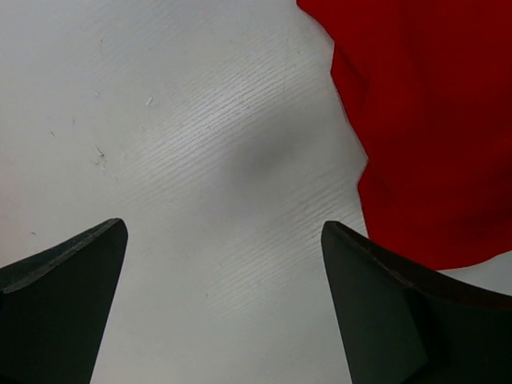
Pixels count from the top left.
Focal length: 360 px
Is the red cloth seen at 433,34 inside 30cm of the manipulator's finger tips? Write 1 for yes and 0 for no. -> 1
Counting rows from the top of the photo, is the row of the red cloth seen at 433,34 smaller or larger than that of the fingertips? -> smaller
